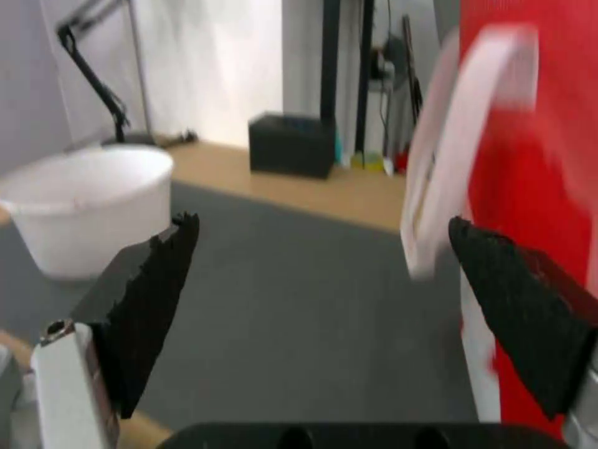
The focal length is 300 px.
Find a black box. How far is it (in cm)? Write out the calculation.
Position in the image: (287, 144)
Edges: (249, 140), (335, 150)
Apparent size = sqrt((335 - 249)^2 + (150 - 140)^2) = 87 px
Actual size ≈ 21.6 cm
Distance from the camera = focal length * actual size / apparent size = 300 * 21.6 / 87 = 74.5 cm
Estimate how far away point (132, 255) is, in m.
0.097
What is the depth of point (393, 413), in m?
0.309
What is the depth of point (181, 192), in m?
0.704
